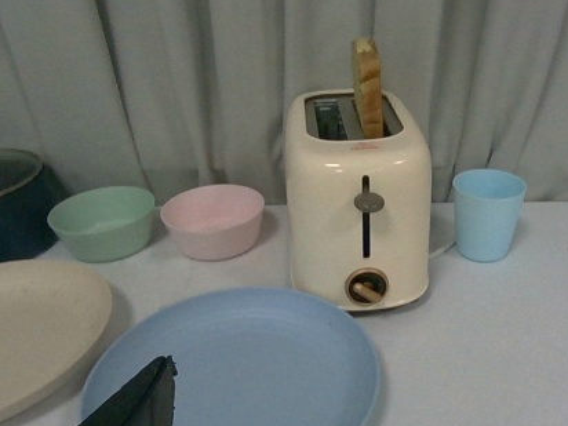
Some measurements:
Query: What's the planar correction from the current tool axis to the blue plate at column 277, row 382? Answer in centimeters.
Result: Move the gripper 5.3 cm left and 25.7 cm down.
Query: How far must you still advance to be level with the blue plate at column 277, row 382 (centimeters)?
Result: About 25.2 cm.
